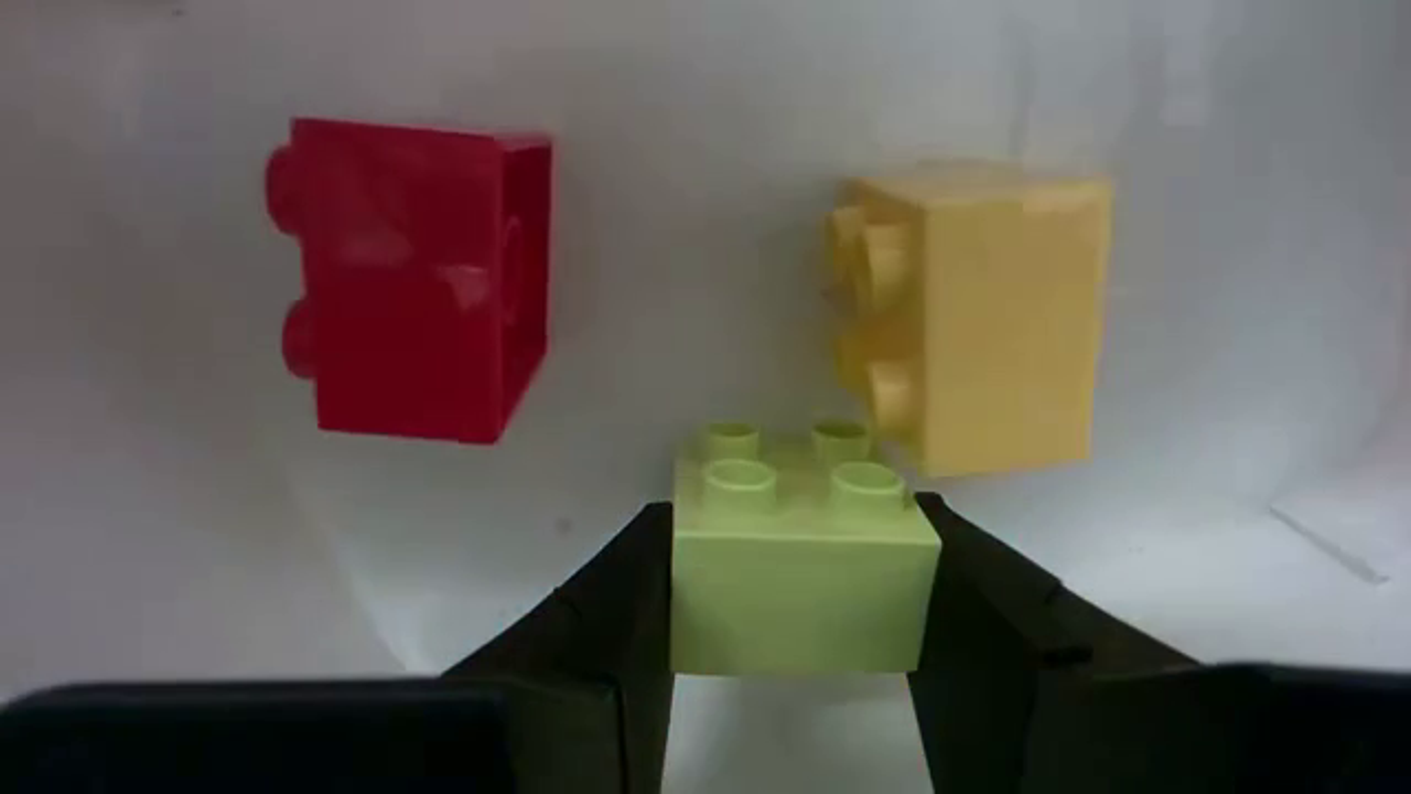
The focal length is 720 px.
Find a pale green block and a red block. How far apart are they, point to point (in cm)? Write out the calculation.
Pale green block: at (805, 554), depth ≈ 8.2 cm
Red block: at (408, 206), depth ≈ 7.4 cm
Offset across the image ≈ 5.7 cm
Depth offset = 8.2 - 7.4 = 0.8 cm
Distance = sqrt(offset across the image^2 + depth offset^2) = sqrt(5.7^2 + 0.8^2) = 5.8 cm
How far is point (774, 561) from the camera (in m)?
0.08
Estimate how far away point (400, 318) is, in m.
0.08
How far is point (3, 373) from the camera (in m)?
0.11
